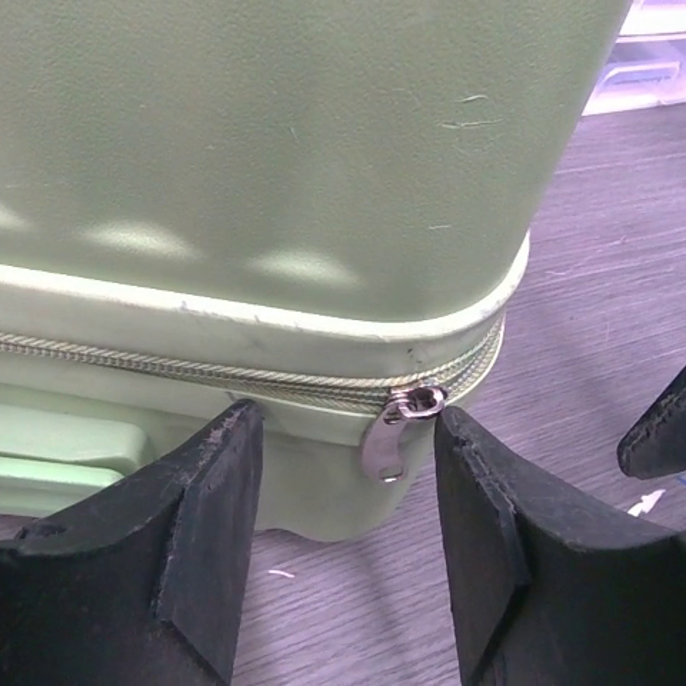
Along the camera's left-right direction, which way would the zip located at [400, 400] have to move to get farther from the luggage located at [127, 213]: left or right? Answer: right
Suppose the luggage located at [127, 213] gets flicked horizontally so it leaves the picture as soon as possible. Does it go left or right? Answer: left
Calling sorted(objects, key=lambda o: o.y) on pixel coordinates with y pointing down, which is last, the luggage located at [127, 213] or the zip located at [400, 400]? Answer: the zip
